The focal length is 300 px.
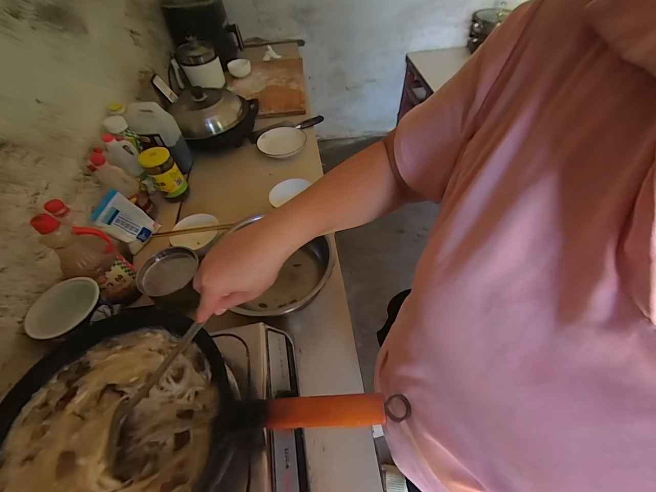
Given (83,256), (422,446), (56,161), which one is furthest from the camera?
(56,161)

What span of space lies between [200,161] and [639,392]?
3.747 feet

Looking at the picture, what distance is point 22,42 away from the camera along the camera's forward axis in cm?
63.9

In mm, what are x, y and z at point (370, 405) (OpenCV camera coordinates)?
(47, 177, 329)

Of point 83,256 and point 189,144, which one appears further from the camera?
point 189,144

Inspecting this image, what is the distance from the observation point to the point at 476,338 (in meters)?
0.221

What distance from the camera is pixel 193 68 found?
4.493ft

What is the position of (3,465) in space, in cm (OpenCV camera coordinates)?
(-39.9, 26.9, 36.4)

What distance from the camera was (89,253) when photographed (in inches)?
24.28

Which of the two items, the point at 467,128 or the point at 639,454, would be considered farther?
the point at 467,128

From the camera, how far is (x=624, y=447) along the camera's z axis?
154mm

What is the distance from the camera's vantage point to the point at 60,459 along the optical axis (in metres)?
0.359

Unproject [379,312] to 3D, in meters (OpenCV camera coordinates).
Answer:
(0.234, 0.304, 1.349)

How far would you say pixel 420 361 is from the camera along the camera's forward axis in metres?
0.295

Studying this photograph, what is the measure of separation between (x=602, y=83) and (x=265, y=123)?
3.974 feet

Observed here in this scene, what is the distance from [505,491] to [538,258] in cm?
17.9

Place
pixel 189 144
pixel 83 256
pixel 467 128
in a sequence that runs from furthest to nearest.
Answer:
pixel 189 144
pixel 83 256
pixel 467 128

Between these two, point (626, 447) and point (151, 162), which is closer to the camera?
point (626, 447)

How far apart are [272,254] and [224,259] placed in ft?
0.154

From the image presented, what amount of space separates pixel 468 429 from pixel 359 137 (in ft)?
7.838

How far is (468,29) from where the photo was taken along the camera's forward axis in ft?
6.351

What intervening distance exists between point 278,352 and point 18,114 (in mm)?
713

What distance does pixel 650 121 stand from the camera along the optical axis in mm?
142
